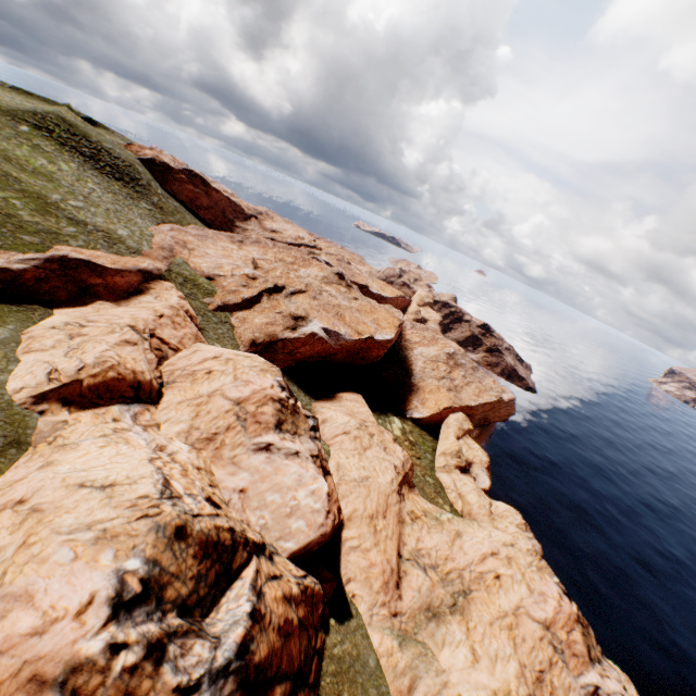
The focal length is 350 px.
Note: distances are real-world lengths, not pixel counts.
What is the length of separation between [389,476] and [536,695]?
1557 cm

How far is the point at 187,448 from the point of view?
20.7 m

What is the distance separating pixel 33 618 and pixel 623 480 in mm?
87622

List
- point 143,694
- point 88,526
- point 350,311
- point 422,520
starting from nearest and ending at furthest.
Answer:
point 143,694 → point 88,526 → point 422,520 → point 350,311

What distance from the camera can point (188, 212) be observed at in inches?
2549

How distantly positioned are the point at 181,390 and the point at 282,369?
16589 millimetres

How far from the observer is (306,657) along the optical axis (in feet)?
50.2

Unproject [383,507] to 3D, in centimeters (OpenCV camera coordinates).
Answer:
(281, 1265, 2764)

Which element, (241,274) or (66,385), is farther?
(241,274)

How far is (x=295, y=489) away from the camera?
821 inches

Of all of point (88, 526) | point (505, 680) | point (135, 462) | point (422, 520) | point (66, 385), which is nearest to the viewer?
point (88, 526)

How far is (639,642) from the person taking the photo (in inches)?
1430

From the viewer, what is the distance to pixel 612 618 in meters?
37.6

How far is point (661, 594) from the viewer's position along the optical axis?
4406 cm

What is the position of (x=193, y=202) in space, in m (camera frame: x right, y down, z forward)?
(-30.56, -28.63, 68.62)

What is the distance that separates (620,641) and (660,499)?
149 ft

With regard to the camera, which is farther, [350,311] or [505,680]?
[350,311]

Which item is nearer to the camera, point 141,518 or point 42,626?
point 42,626

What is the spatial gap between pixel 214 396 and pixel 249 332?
16.6 metres

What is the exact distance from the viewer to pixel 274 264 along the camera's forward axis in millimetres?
62344

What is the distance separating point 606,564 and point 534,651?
1253 inches

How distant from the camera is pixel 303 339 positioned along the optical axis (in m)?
40.0

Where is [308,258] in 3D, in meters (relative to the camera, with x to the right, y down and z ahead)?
(-8.18, -18.50, 71.75)
